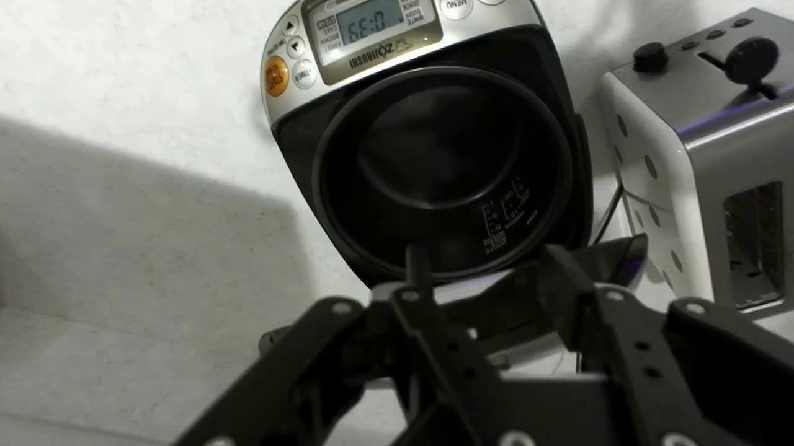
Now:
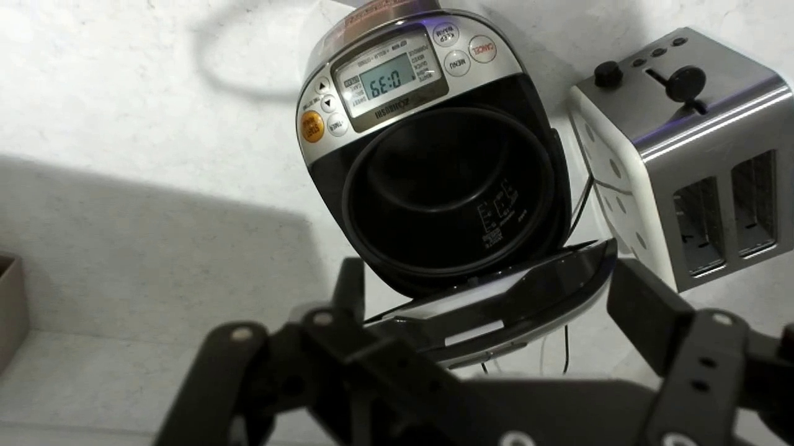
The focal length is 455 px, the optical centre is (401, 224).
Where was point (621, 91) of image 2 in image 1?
[665, 77]
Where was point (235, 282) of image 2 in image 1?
[211, 272]
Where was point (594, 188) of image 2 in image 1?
[623, 201]
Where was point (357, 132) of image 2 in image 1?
[327, 85]
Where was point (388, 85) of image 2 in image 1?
[369, 29]
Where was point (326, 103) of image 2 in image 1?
[293, 46]
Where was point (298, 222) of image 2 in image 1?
[282, 210]
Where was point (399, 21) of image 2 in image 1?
out of view
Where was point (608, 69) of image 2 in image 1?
[650, 51]
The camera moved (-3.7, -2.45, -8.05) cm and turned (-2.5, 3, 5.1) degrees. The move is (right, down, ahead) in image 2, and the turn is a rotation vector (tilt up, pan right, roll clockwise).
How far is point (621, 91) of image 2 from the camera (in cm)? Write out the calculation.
Same point in image 1: (665, 77)
Lens distortion: small
Corrected for the turn = (665, 77) rotated by (2.5, -3, -5.1) degrees = (623, 37)
Shift in y = 37 − 91 = -54 px
Pixels from centre = 37 − 224 = -187 px
Depth = (focal length × move down − pixels from centre × move ahead) ÷ shift = (455 × (-2.45) − (-187) × (-8.05)) ÷ (-54) = (-1114.75 − 1505.35) ÷ (-54) = -2620.1 ÷ (-54) = 48.5 cm
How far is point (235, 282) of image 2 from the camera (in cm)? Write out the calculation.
Same point in image 1: (211, 272)
Lens distortion: small
Corrected for the turn = (211, 272) rotated by (2.5, -3, -5.1) degrees = (188, 271)
Shift in x = 188 − 235 = -47 px
Pixels from centre = 188 − 401 = -213 px
Depth = (focal length × move right − pixels from centre × move ahead) ÷ shift = (455 × (-3.7) − (-213) × (-8.05)) ÷ (-47) = (-1683.5 − 1714.65) ÷ (-47) = -3398.15 ÷ (-47) = 72.3 cm
